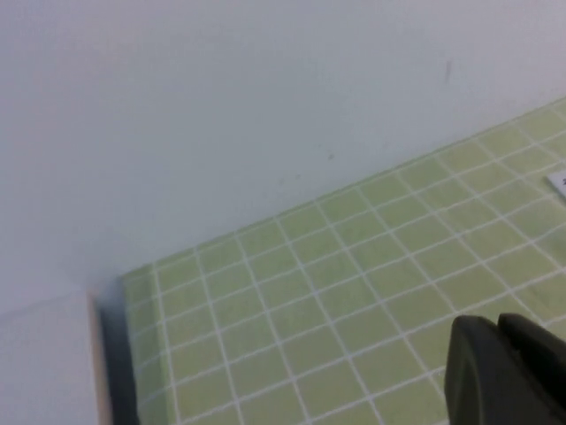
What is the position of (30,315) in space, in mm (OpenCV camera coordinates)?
(-292, 106, 633)

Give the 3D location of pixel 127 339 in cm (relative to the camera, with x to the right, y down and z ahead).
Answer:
(-17.7, 13.3, 62.6)

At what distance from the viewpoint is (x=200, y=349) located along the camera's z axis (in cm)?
52.1

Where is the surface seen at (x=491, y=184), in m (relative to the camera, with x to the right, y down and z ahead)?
(0.236, -0.045, 0.605)

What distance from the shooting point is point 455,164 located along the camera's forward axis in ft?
2.128

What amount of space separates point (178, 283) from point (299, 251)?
142 millimetres

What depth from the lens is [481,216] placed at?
56.8cm

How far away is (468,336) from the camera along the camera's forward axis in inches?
3.97

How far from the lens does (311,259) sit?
1.911 feet

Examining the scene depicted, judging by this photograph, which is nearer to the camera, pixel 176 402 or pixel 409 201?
pixel 176 402

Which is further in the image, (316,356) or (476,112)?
(476,112)

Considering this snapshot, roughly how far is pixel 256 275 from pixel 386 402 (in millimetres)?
210

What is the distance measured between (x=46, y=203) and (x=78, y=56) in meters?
0.161

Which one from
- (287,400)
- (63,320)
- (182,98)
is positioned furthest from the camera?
(63,320)

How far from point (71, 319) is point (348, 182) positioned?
0.360 m

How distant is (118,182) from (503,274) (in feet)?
1.281

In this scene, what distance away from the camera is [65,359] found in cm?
56.1

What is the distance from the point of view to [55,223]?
0.571m

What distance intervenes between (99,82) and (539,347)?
0.474m

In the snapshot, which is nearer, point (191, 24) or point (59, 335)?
point (191, 24)

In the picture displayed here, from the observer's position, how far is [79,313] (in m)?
0.615

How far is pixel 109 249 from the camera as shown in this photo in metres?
0.613

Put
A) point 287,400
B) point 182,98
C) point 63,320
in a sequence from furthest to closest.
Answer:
point 63,320, point 182,98, point 287,400
